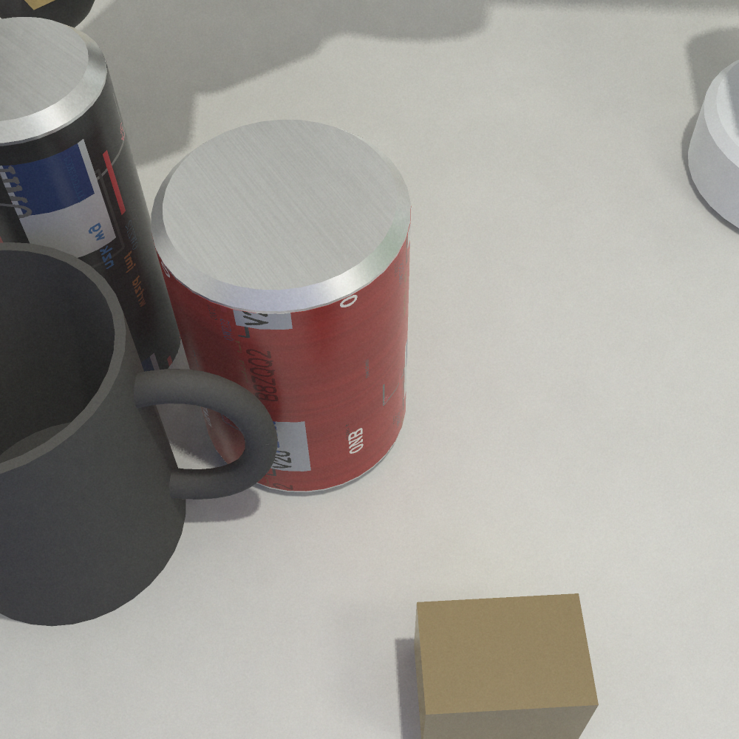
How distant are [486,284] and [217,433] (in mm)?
132

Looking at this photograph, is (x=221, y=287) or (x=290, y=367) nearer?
(x=221, y=287)

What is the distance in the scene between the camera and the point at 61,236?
0.981 feet

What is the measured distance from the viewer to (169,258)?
0.272 m

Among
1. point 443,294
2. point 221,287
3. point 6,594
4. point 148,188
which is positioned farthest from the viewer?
point 148,188

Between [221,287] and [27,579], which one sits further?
[27,579]

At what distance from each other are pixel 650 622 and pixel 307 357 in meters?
0.144

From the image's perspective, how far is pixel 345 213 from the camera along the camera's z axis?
27.8 cm

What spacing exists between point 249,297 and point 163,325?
10.7 centimetres

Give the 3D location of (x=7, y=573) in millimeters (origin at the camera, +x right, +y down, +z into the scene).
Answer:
(-105, 59, 291)

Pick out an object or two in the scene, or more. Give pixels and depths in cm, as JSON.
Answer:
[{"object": "mug", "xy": [109, 460], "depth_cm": 27.3}, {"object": "block", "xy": [503, 668], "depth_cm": 27.9}]

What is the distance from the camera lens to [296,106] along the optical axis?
1.532 ft

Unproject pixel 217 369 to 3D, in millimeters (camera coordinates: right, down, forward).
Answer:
(-45, 0, 296)

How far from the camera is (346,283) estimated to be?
26.6 cm

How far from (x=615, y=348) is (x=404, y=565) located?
122 millimetres

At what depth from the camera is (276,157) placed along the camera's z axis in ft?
0.954

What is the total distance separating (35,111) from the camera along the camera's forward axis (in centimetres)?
26.8

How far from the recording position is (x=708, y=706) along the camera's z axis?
0.308m
